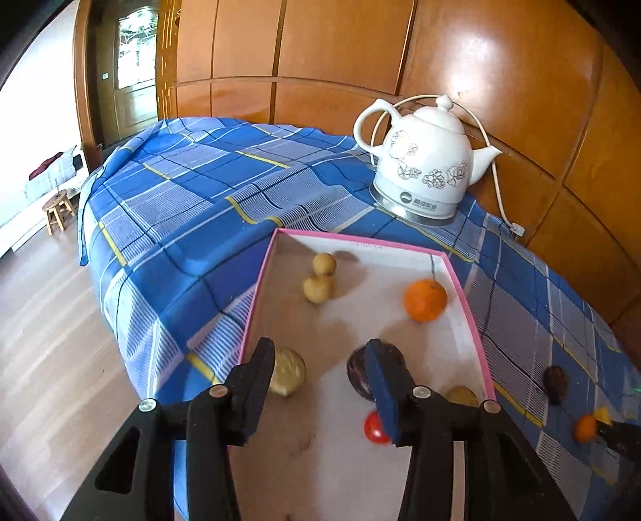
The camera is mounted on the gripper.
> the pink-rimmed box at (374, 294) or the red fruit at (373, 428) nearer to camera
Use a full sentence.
Between the pink-rimmed box at (374, 294) and the red fruit at (373, 428), the one that comes first in depth is the red fruit.
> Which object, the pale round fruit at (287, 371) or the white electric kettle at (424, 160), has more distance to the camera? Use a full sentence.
In this photo, of the pale round fruit at (287, 371) and the white electric kettle at (424, 160), the more distant one is the white electric kettle.
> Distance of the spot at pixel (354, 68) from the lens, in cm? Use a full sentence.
From the lens, the spot at pixel (354, 68) is about 41.3cm away.
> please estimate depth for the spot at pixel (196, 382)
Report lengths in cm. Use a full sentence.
The distance from the camera to the spot at pixel (196, 382) is 16.0cm.
